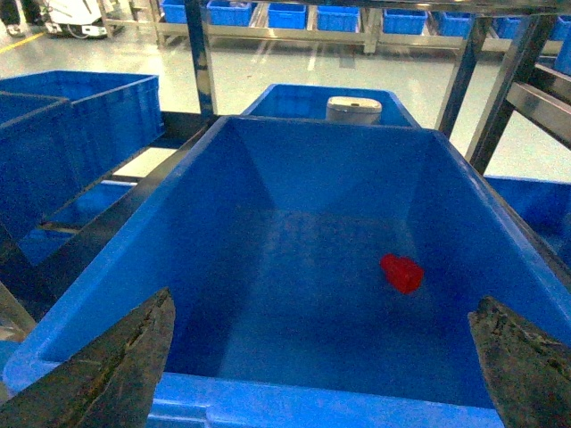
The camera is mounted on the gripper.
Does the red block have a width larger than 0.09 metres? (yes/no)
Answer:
No
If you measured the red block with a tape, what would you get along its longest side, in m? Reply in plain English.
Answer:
Maybe 0.064 metres.
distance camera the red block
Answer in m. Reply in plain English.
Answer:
Looks like 0.486 metres.
